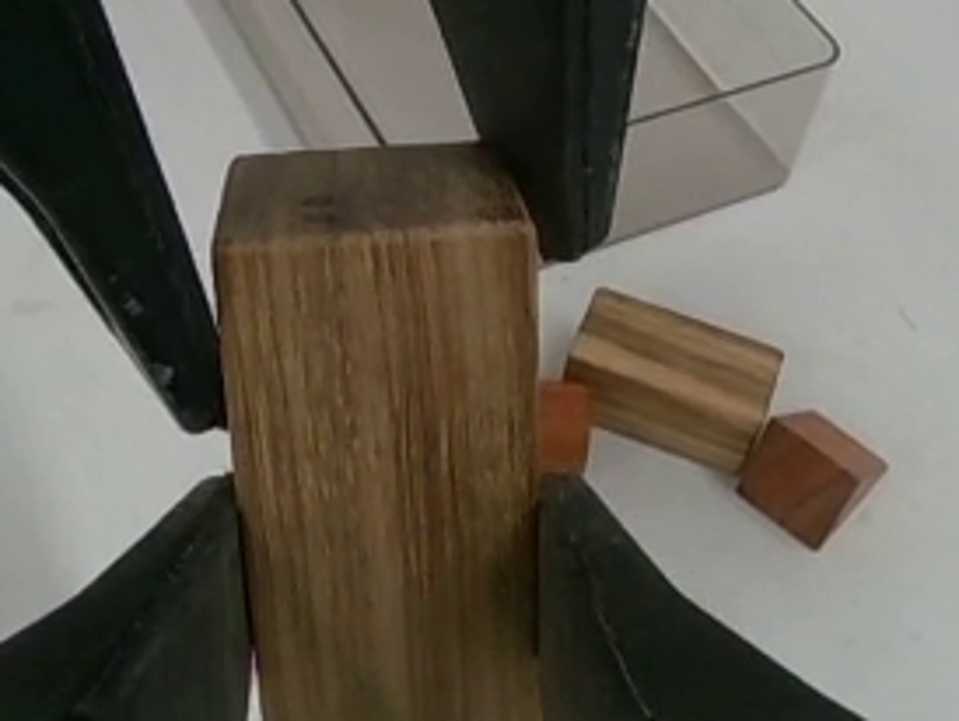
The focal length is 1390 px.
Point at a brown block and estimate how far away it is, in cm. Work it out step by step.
Position in the image: (376, 267)
Opposite edges: (237, 461), (533, 438)
Apparent size = sqrt((533 - 237)**2 + (461 - 438)**2) = 297 px
Actual size ~ 2.9 cm
Distance = focal length * actual size / apparent size = 1390 * 2.9 / 297 = 13.6 cm
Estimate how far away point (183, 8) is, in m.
0.529
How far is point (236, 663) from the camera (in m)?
0.127
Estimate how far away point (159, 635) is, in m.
0.099
